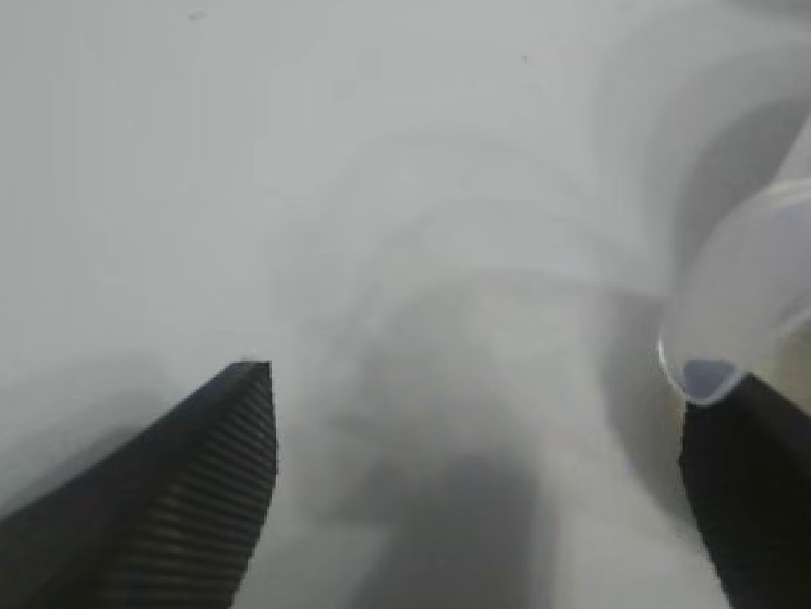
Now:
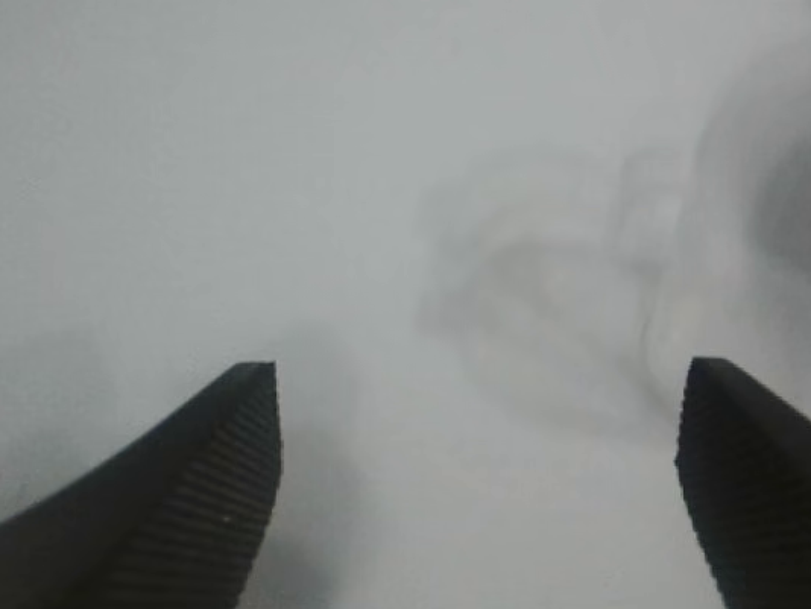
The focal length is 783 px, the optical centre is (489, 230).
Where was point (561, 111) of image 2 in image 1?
[403, 213]
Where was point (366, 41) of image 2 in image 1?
[67, 97]
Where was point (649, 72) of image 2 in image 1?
[522, 145]
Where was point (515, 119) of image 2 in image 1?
[333, 229]
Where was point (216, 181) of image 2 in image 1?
out of view
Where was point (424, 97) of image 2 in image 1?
[175, 197]
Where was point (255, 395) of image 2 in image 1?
on the gripper
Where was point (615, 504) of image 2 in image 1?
out of view
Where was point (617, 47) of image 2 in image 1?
[473, 107]
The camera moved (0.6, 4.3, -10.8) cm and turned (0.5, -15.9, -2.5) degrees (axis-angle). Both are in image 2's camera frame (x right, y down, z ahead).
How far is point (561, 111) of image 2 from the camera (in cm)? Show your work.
Same point in image 1: (403, 213)
Lens distortion: small
Without the rotation = (403, 213) rotated by (-0.5, 15.9, 2.5) degrees = (623, 221)
Shift in y = 221 - 111 = 110 px
Pixels from centre = 221 - 230 = -9 px
Depth = (focal length · move down - pixels from centre · move ahead) / shift = (783 · 4.3 - (-9) · (-10.8)) / 110 = (3366.9 - 97.2) / 110 = 3269.7 / 110 = 29.7 cm
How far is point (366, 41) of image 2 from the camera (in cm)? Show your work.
Same point in image 1: (67, 97)
Lens distortion: small
Without the rotation = (67, 97) rotated by (-0.5, 15.9, 2.5) degrees = (322, 105)
Shift in y = 105 - 41 = 64 px
Pixels from centre = 105 - 230 = -125 px
Depth = (focal length · move down - pixels from centre · move ahead) / shift = (783 · 4.3 - (-125) · (-10.8)) / 64 = (3366.9 - 1350) / 64 = 2016.9 / 64 = 31.5 cm
